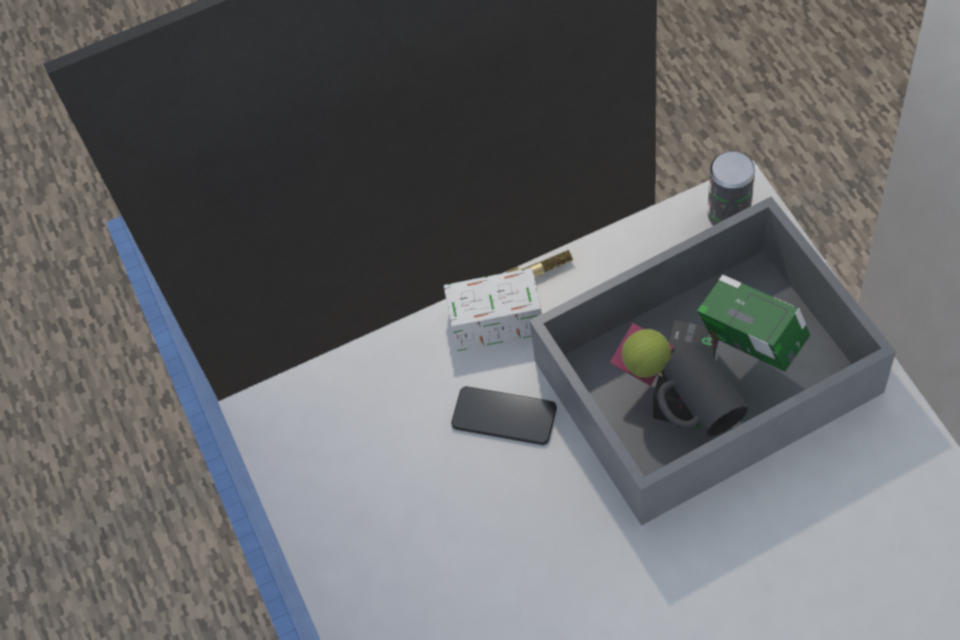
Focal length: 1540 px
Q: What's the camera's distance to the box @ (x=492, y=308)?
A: 2.22m.
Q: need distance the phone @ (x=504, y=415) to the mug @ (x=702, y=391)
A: 0.31m.
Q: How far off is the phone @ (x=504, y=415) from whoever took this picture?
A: 2.21m.
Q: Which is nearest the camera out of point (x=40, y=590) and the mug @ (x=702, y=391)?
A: The mug @ (x=702, y=391).
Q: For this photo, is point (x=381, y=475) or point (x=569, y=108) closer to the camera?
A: Point (x=381, y=475).
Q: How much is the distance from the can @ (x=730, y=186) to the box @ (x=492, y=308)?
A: 0.39m.
